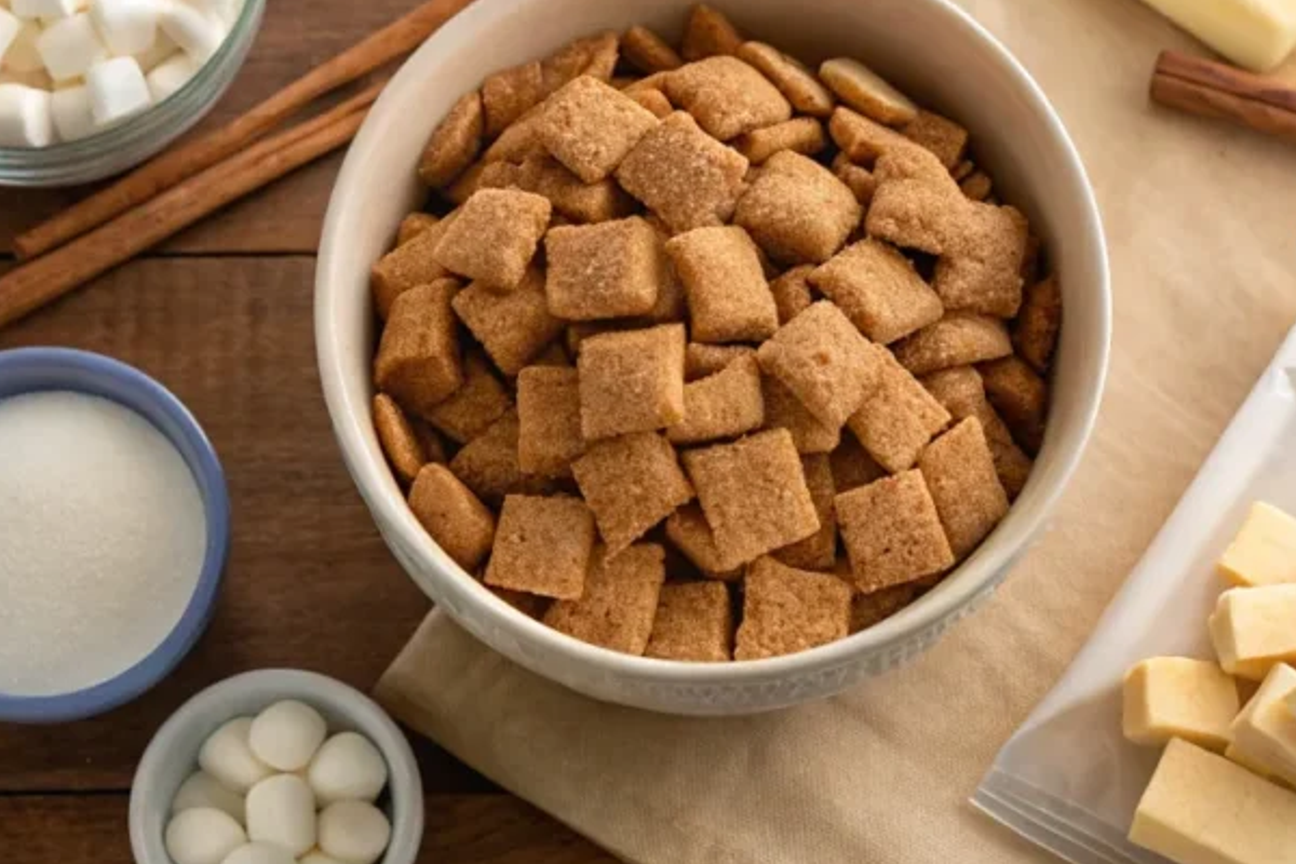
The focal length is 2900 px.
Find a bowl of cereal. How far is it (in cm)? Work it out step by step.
Position in the image: (713, 316)
Edge pixels: (342, 441), (1085, 195)
Apparent size = √((1085 - 342)² + (441 - 195)²) = 783 px
Physical size ≈ 14.6 cm
Distance from the camera = focal length · physical size / apparent size = 2900 · 14.6 / 783 = 54.1 cm
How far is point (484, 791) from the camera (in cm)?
61.5
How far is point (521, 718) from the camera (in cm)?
60.5
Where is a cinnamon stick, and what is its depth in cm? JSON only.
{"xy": [420, 18], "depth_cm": 64.5}
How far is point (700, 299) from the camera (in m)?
0.531
